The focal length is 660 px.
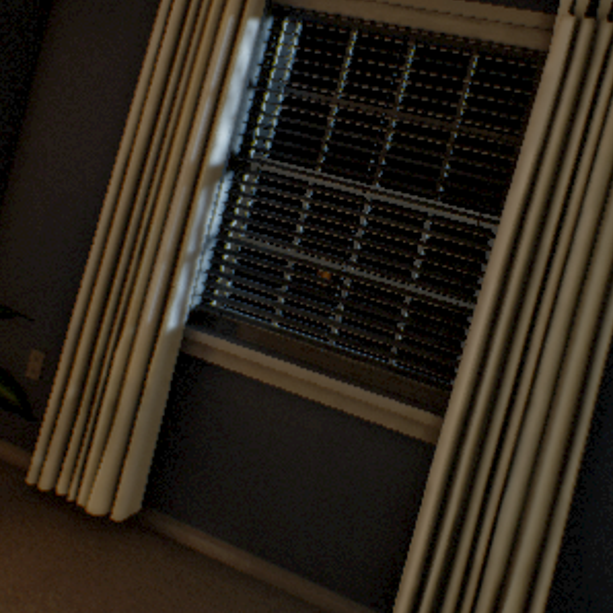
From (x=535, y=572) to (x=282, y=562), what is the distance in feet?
3.30

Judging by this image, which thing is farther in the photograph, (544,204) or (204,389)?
(204,389)

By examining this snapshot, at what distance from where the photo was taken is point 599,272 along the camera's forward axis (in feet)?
6.54

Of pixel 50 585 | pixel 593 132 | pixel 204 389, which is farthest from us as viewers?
pixel 204 389

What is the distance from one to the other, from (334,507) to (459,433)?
670mm

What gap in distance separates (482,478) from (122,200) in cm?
169

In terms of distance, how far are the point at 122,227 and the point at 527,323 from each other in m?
1.60

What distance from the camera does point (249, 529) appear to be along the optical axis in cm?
278

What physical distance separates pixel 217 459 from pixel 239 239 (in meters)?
0.89

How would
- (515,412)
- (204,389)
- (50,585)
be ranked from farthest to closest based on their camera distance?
1. (204,389)
2. (50,585)
3. (515,412)

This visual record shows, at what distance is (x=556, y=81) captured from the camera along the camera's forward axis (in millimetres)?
2010

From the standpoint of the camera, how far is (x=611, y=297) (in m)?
2.01

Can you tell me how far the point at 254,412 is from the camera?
2.74 meters

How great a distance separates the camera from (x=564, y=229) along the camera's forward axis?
2.05 meters

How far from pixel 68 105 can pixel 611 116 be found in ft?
7.54

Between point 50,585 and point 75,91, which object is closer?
point 50,585

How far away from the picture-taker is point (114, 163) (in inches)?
115

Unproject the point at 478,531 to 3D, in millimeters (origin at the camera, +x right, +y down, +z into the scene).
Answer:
(602, 752, 2322)

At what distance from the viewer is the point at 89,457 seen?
2759 millimetres

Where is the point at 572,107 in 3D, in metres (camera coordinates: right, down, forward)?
(0.91, -0.68, 2.08)

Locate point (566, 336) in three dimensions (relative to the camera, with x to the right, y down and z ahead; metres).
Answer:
(0.85, 0.09, 2.09)

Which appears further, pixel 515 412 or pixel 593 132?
pixel 515 412

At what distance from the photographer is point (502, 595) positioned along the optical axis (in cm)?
218
